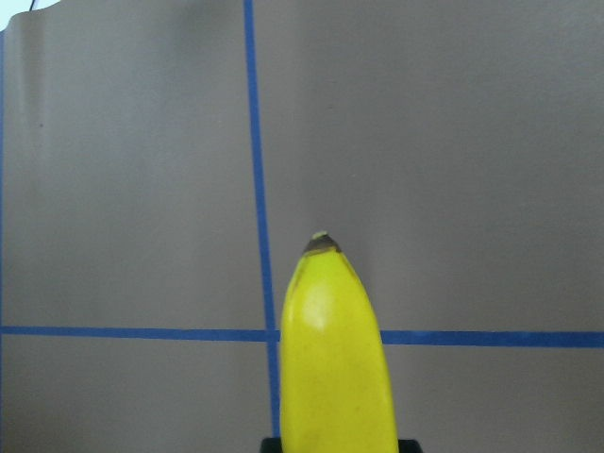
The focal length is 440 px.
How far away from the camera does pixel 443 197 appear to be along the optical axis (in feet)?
1.034

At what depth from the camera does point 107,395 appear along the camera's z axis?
452 mm

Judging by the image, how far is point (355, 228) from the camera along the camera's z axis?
0.343 metres

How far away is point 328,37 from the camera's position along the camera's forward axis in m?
0.366

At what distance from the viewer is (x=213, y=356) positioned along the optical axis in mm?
395

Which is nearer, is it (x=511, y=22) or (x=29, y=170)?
(x=511, y=22)

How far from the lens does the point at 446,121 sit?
0.318 metres

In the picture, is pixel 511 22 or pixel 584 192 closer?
pixel 584 192

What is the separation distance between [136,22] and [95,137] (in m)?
0.133

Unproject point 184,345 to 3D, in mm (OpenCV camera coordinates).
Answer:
(-111, 114, 411)

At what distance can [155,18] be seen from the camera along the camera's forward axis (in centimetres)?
45.8

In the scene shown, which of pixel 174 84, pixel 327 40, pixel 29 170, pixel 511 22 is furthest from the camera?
pixel 29 170

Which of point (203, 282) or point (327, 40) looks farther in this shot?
point (203, 282)

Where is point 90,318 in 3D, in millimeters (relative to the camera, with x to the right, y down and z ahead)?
(-230, 102, 472)

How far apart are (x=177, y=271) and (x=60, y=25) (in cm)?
35.5

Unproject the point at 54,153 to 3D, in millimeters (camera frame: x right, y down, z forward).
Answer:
(-296, -86, 519)

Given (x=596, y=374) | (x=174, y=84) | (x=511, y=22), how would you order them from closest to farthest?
(x=596, y=374)
(x=511, y=22)
(x=174, y=84)

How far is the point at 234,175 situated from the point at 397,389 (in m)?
0.227

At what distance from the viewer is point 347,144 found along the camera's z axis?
0.351m

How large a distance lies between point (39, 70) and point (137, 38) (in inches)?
6.72

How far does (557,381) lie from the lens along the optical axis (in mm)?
276

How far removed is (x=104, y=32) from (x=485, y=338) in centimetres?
49.9

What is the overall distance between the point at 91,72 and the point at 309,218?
33.1 cm
